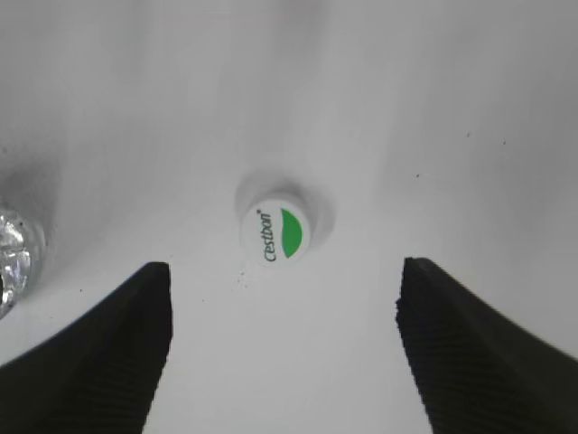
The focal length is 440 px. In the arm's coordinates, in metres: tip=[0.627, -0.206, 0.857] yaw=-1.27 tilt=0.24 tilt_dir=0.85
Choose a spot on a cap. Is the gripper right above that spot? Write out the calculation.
Cap: at (275, 232)
Spot straight below the gripper: (304, 223)
Gap right in the image ≈ -0.012 m
Gap up in the image ≈ -0.005 m
Image right, in the arm's axes = (cos(yaw), sin(yaw)) = (cos(-1.27), sin(-1.27)) = (0.296, -0.955)
Image up, in the arm's axes = (-sin(yaw), cos(yaw)) = (0.955, 0.296)
Move = gap right · image right + gap up · image up = -0.012 · (0.296, -0.955) + (-0.005) · (0.955, 0.296) = (-0.008, 0.010) m
Target = tip + move = (0.627, -0.206) + (-0.008, 0.010) = (0.619, -0.196) m
Length of the move = √((-0.008)² + 0.010²) = 0.013 m
Lined up (within 0.02 m)? 0.013 < 0.02, so yes
